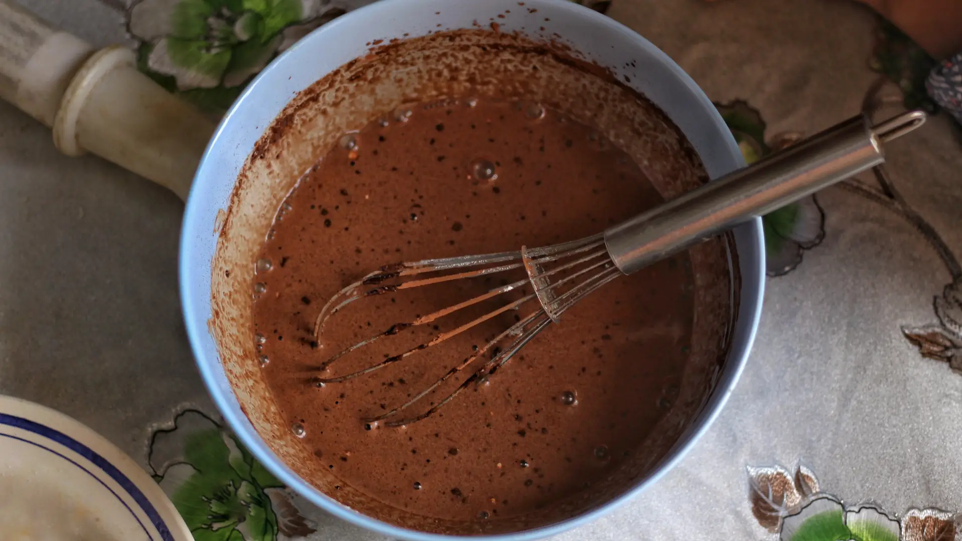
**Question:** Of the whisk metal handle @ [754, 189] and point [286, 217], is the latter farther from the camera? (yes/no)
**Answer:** yes

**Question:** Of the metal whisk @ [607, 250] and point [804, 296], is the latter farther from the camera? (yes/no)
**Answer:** yes

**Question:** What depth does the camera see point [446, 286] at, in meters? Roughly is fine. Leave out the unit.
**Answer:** 0.38

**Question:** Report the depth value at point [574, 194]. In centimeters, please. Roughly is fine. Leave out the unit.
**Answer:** 39

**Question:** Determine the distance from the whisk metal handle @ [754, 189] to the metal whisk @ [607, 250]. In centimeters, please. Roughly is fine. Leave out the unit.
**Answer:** 6

